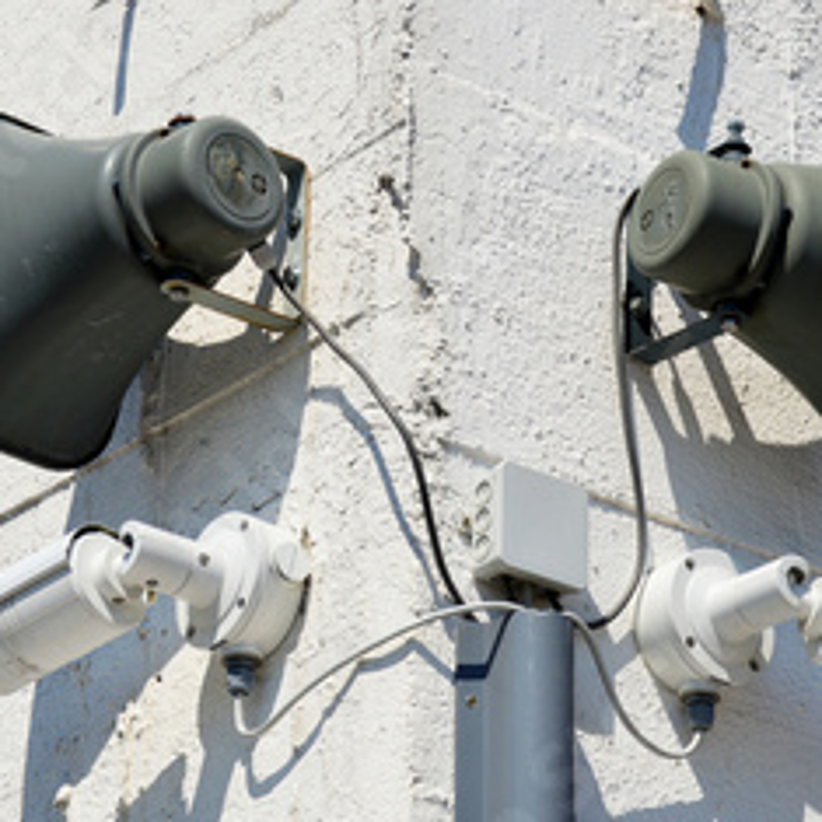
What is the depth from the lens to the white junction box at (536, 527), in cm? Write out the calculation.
Edge pixels: (529, 468), (529, 584)
Actual size parallel to the image plane ≈ 12.2 cm
Size in pixels = 584 - 468 = 116 px
Focal length ≈ 2910 px
Depth = focal length · actual size / size in pixels = 2910 · 12.2 / 116 = 306.1 cm
